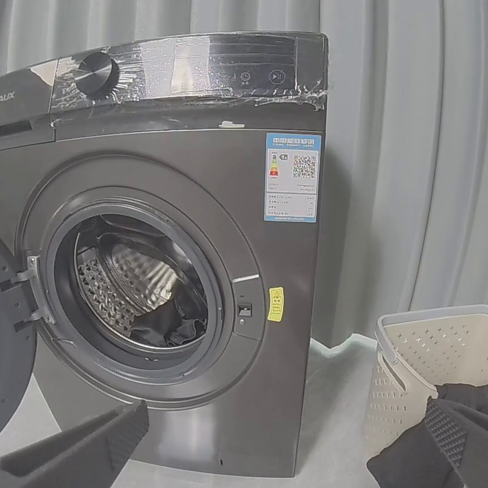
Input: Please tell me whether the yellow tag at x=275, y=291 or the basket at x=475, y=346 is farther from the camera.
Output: The basket.
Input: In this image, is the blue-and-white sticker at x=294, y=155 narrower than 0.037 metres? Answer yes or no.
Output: No.
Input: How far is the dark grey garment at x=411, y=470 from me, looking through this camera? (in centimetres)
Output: 43.6 centimetres.
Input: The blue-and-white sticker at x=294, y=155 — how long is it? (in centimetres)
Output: 11.0 centimetres.
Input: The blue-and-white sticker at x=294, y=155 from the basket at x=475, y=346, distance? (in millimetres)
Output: 737 millimetres.
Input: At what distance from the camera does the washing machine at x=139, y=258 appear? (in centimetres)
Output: 73.3 centimetres.
